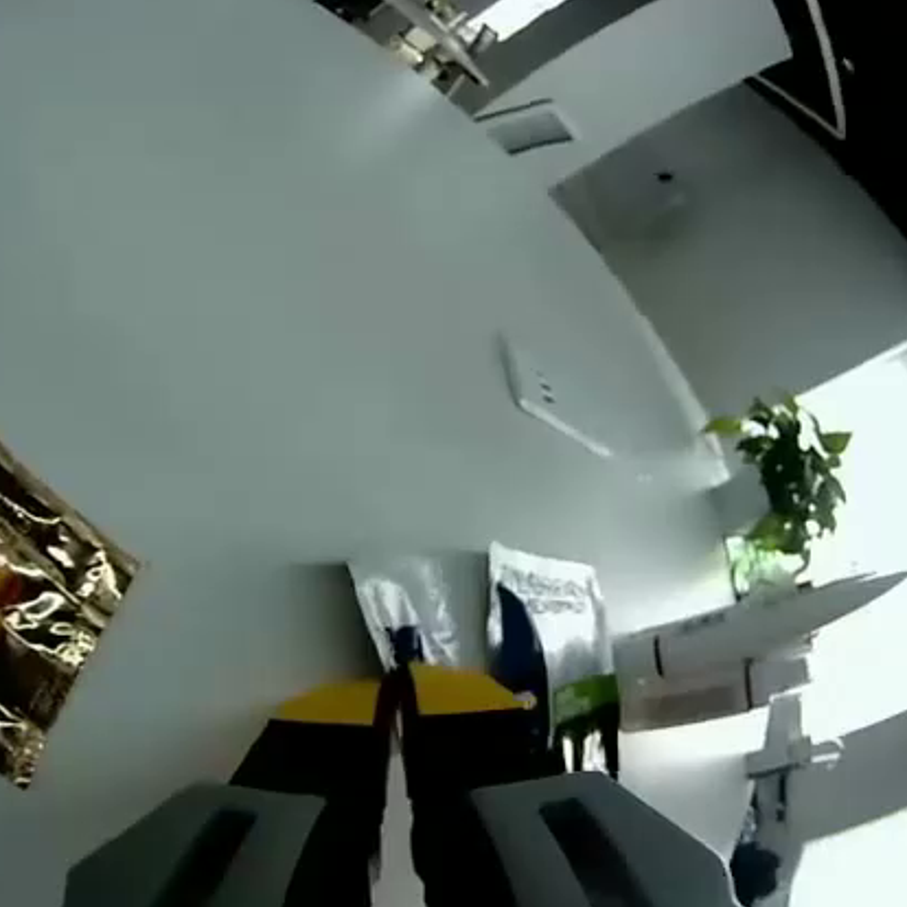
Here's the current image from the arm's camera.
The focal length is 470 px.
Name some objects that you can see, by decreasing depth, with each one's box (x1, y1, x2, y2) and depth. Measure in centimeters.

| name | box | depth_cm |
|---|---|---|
| silver plastic packet | [486, 541, 618, 732] | 18.7 |
| silver plastic packet | [348, 556, 460, 670] | 13.2 |

